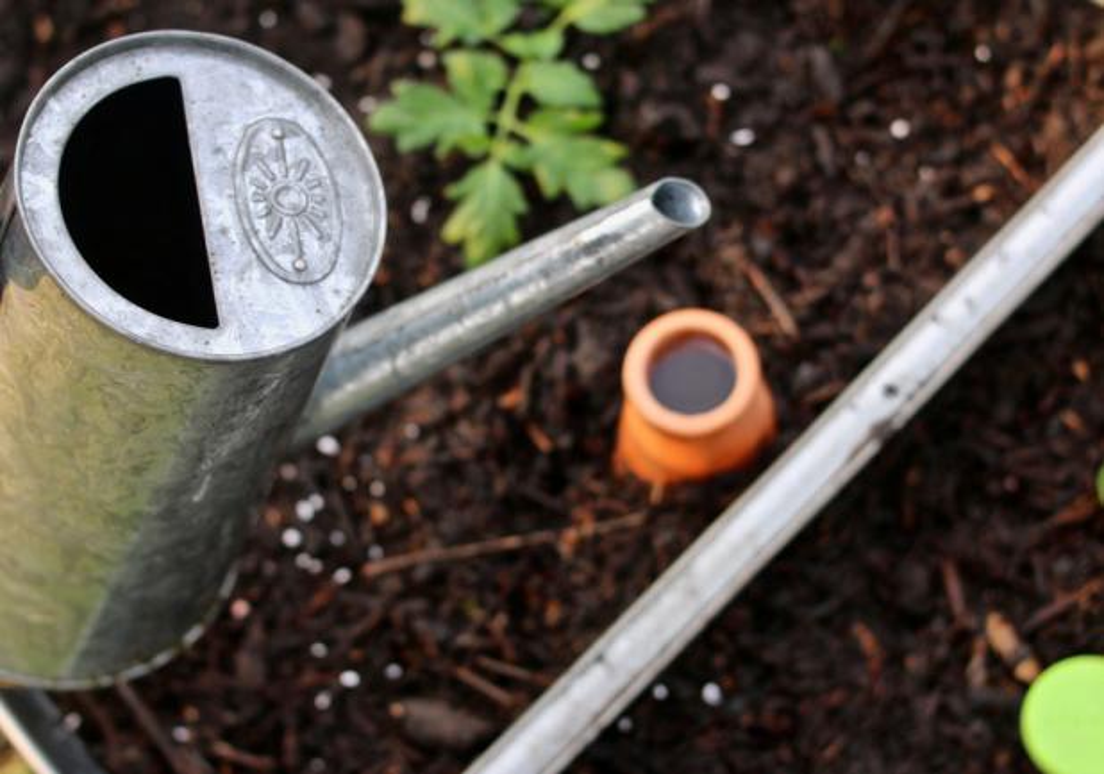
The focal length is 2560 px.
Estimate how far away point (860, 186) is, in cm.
116.7
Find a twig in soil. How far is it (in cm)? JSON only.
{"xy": [501, 546], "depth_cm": 111.8}
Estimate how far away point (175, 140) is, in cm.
83.4
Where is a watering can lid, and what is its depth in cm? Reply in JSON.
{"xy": [242, 186], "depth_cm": 79.3}
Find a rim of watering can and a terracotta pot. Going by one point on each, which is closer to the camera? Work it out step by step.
Rim of watering can: at (156, 324), depth ≈ 76.3 cm
Terracotta pot: at (692, 399), depth ≈ 107.0 cm
Depths: 76.3 < 107.0
Closer to the camera: rim of watering can
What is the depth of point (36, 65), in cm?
120.7
